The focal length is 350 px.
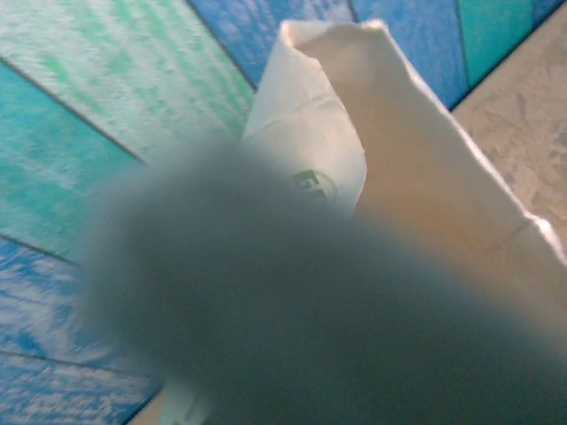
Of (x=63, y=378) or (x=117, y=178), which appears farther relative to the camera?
(x=63, y=378)

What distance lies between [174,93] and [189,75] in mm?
15

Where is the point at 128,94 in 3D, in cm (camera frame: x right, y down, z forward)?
(-9.8, -7.4, 21.5)

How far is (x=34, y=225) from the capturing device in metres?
0.230

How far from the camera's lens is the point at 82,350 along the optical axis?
31.1cm

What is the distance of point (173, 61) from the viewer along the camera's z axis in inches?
8.55

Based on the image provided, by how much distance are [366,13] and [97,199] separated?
244mm

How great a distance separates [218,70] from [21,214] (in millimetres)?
160

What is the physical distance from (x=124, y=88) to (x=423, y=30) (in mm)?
253

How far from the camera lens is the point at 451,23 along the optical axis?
1.030 feet

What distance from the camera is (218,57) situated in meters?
0.229

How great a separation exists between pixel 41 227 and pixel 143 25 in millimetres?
150

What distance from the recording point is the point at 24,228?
22.8 centimetres

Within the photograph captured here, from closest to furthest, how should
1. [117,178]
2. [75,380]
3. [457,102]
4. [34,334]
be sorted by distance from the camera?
[117,178] < [34,334] < [75,380] < [457,102]

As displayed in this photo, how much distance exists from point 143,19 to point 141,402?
39.6cm

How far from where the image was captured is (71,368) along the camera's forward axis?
31.6cm

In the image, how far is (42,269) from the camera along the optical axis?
25.0cm

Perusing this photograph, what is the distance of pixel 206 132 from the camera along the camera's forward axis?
256 millimetres

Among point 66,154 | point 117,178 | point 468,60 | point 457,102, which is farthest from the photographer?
point 457,102

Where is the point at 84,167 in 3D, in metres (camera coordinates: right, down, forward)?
(-0.132, -0.030, 0.226)

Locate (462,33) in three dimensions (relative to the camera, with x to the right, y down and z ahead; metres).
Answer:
(0.169, -0.172, 0.326)

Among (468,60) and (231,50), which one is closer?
(231,50)

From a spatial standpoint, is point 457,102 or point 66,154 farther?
point 457,102
